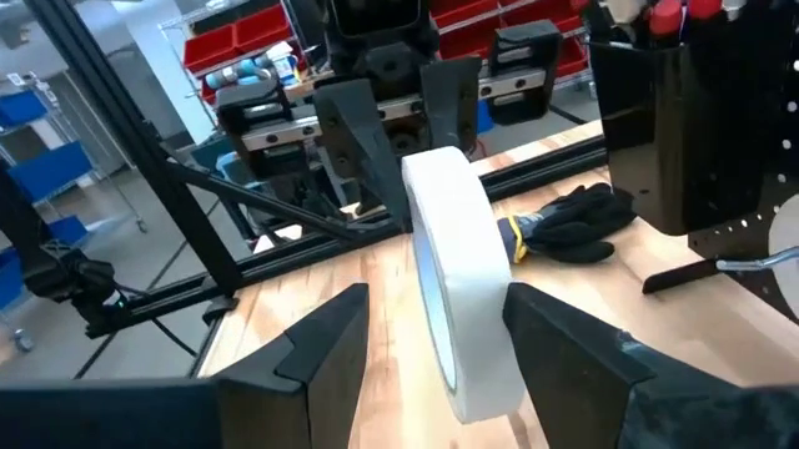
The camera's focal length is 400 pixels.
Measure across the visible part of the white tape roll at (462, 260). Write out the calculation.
Real size ≈ 8.7 cm
Edges: (439, 148), (493, 416)
Size in the image = √((493 − 439)² + (416 − 148)²) = 273 px
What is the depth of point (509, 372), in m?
0.113
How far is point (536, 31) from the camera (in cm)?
20.8
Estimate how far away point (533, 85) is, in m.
0.229
